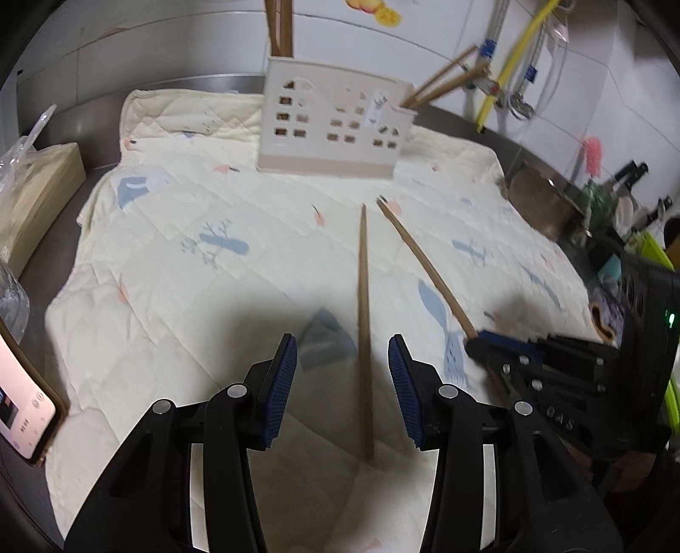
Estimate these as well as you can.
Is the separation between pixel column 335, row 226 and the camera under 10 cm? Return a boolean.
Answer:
false
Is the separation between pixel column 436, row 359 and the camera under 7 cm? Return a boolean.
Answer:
false
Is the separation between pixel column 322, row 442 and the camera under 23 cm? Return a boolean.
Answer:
true
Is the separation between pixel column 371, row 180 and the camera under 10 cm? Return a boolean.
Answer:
false
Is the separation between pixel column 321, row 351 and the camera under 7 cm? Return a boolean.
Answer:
false
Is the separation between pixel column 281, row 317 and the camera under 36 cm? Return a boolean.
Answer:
true
